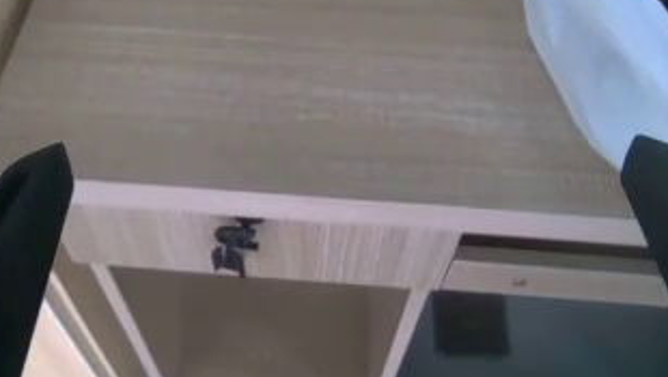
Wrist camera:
Distance of the surface at (660, 220) from the lens?
Answer:
4.8 in
Hey, which is nearer the camera, the surface at (20, 145) or the surface at (419, 266)?
Answer:
the surface at (20, 145)
Compared with the surface at (311, 365), is the surface at (324, 171) closer to the camera? Answer yes or no.
Answer:
yes
